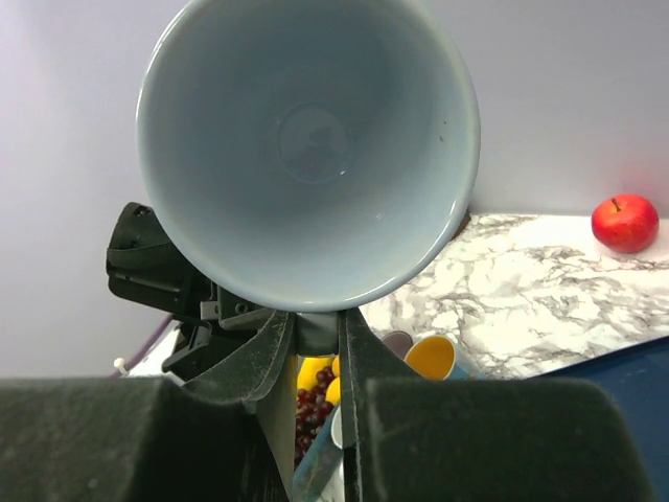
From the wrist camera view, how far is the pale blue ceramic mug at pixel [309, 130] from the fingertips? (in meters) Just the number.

0.064

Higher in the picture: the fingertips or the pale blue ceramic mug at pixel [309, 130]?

the pale blue ceramic mug at pixel [309, 130]

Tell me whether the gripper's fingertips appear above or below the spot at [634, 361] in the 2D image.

above

